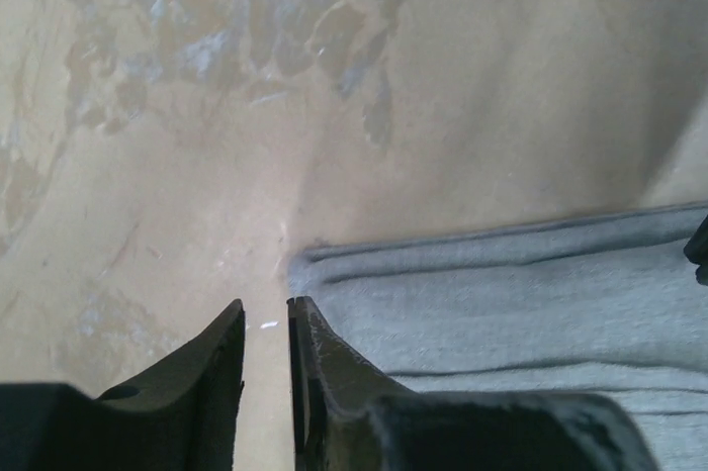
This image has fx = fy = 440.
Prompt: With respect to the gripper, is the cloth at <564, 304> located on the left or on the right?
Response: right

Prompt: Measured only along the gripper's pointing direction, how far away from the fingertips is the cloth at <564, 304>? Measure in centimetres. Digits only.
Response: 2.4

